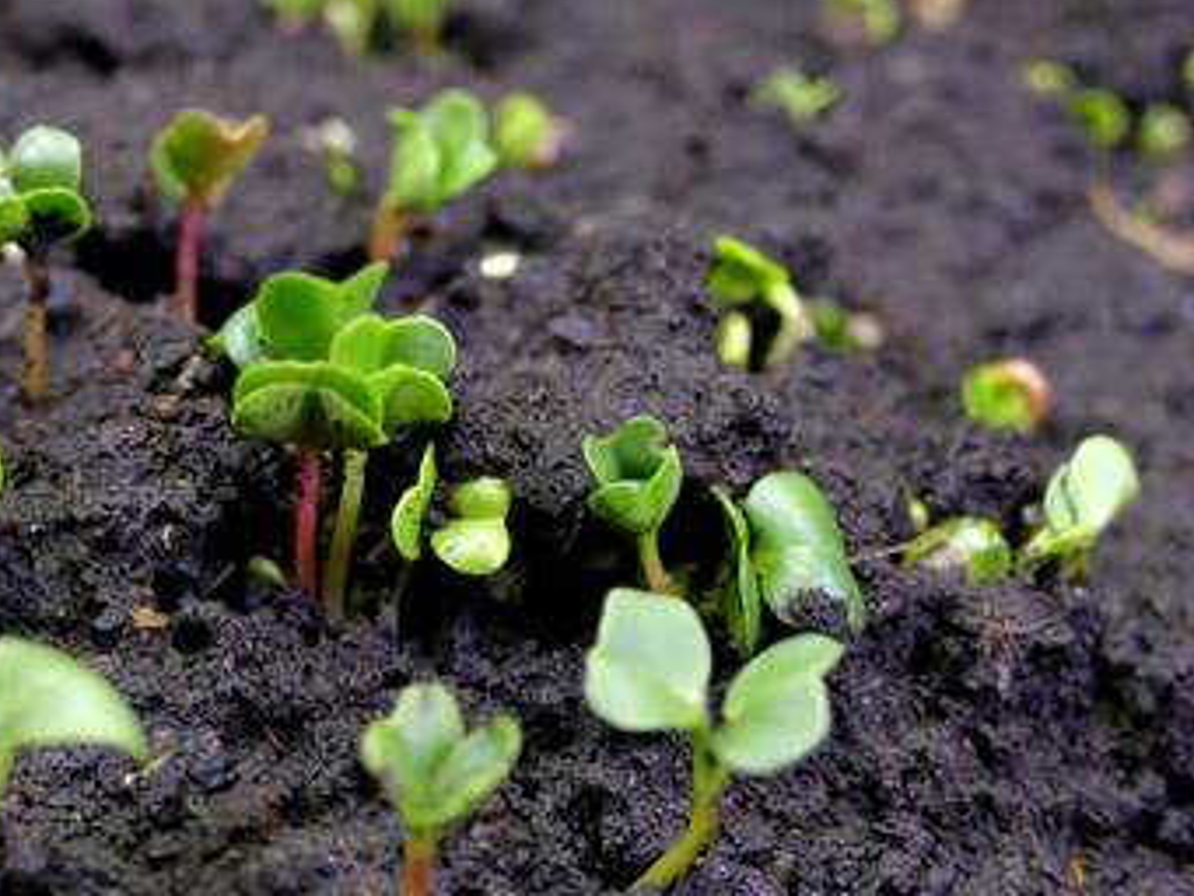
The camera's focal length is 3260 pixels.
Prompt: the camera and the green leaf located at (50, 701) more than 70 centimetres apart? Write 1 for yes and 0 for no.
Response: 0

Prompt: Tell me the distance from the viewpoint to the thin stalk located at (344, 533). Report lengths in cm.
Response: 34.9

Prompt: From the viewpoint of this shot, is the spot at (152, 624) under 55 centimetres away? Write 1 for yes and 0 for no.
Response: 1

